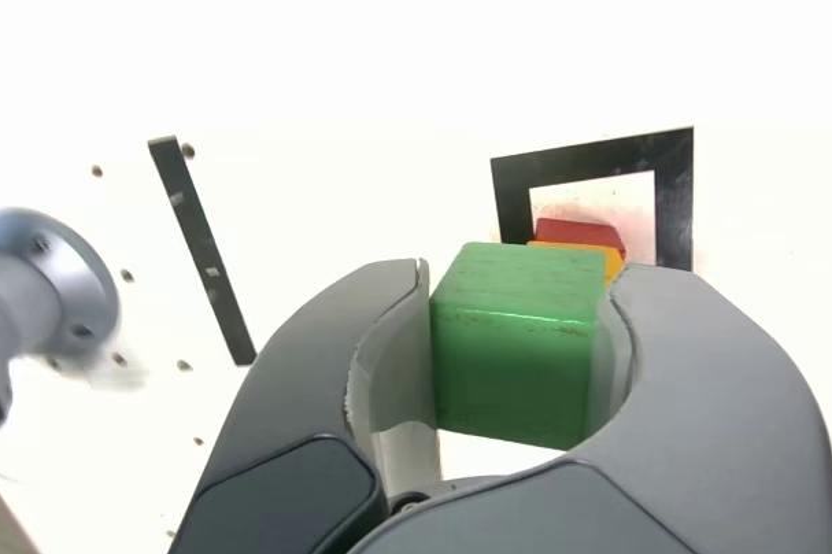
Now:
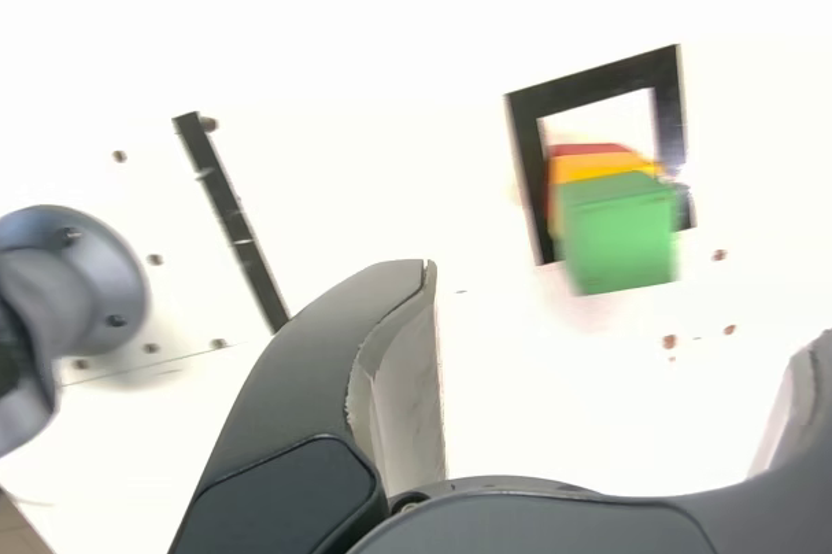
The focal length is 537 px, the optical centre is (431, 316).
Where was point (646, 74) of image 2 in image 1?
[652, 156]
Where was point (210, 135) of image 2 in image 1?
[187, 161]
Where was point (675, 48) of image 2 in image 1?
[688, 132]
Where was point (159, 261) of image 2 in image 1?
[130, 277]
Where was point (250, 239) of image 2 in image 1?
[219, 269]
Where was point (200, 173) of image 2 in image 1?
[173, 198]
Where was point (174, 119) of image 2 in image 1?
[151, 144]
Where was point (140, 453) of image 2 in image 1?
[105, 454]
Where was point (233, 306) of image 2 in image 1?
[200, 331]
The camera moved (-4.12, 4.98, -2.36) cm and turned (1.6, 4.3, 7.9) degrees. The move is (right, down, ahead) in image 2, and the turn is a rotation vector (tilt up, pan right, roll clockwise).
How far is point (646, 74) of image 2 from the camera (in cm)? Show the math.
Same point in image 1: (652, 156)
Lens distortion: small
With the camera's turn undone = (652, 156) rotated by (-1.6, -4.3, -7.9) degrees = (583, 151)
Parallax in y = 151 - 74 = 77 px
Pixels from centre = 151 - 316 = -165 px
Depth = (focal length * move down - pixels from centre * move ahead) / parallax = (537 * 4.98 - (-165) * (-2.36)) / 77 = (2674.26 - 389.4) / 77 = 2284.86 / 77 = 29.7 cm
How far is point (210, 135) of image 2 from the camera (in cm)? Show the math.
Same point in image 1: (187, 161)
Lens distortion: small
With the camera's turn undone = (187, 161) rotated by (-1.6, -4.3, -7.9) degrees = (120, 210)
Parallax in x = 120 - 210 = -90 px
Pixels from centre = 120 - 431 = -311 px
Depth = (focal length * move right - pixels from centre * move ahead) / parallax = (537 * (-4.12) - (-311) * (-2.36)) / (-90) = (-2212.44 - 733.96) / (-90) = -2946.4 / (-90) = 32.7 cm
